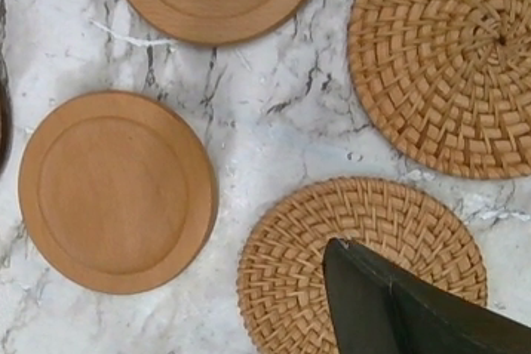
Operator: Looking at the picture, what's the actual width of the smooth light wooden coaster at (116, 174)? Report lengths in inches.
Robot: about 3.5 in
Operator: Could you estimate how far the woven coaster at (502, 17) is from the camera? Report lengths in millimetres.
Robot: about 211 mm
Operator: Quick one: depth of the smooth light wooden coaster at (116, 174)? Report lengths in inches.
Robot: about 9.9 in
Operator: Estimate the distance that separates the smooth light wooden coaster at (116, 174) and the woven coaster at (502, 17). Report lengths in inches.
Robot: about 6.4 in
